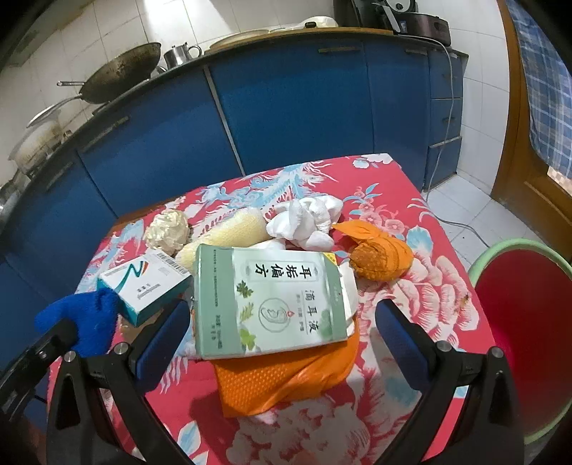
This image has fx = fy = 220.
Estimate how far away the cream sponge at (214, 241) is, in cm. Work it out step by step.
Physical size ≈ 8.5 cm
Opposite edges: (175, 258), (265, 220)
Apparent size = √((265 − 175)² + (258 − 220)²) = 98 px
Distance from the camera = focal length × physical size ÷ apparent size = 220 × 8.5 ÷ 98 = 19.1 cm
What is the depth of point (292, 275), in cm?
12.0
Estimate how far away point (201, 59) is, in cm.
34.5
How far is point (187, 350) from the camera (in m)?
0.159
